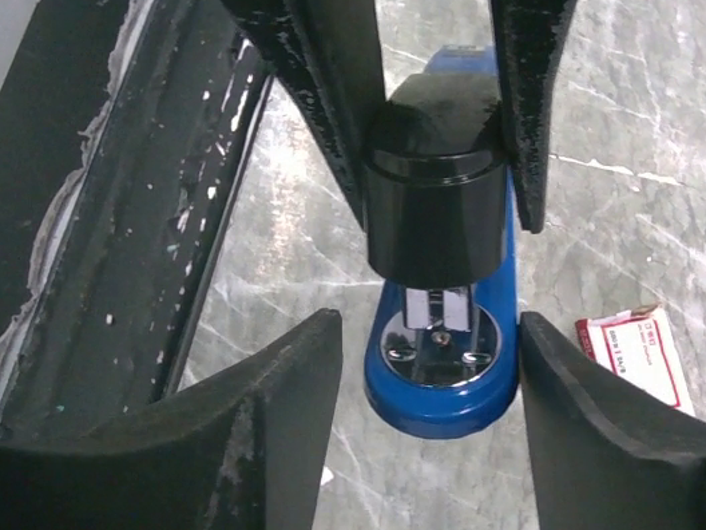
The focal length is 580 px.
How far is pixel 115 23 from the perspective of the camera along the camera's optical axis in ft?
1.041

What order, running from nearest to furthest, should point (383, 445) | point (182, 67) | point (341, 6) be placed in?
point (341, 6), point (383, 445), point (182, 67)

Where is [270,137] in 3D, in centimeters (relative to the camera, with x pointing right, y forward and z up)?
(-4.0, 30.1, 6.4)

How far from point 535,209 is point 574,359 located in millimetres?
31

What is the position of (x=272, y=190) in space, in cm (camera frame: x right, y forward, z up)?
(-3.8, 29.5, 3.7)

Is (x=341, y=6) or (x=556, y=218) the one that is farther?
(x=556, y=218)

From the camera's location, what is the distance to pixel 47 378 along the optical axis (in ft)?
0.934

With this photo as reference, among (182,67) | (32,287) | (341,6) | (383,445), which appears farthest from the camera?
(182,67)

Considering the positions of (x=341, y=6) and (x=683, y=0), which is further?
(x=683, y=0)

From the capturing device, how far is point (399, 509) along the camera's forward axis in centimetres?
25.7

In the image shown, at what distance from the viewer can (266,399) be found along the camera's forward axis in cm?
9.2

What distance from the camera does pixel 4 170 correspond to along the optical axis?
305 millimetres

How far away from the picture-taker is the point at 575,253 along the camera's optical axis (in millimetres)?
271

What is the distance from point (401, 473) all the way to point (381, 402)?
14.4cm

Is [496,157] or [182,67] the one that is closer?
[496,157]

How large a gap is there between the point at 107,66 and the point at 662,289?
0.298 metres

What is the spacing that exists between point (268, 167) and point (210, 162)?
2.8cm

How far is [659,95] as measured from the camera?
283mm

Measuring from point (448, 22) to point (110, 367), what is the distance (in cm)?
23.8

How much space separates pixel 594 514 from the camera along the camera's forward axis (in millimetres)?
66

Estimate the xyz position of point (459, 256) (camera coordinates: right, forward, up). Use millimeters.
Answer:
(19, 103, 2)

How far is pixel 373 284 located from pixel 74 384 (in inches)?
5.53

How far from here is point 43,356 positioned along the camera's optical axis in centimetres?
28.7
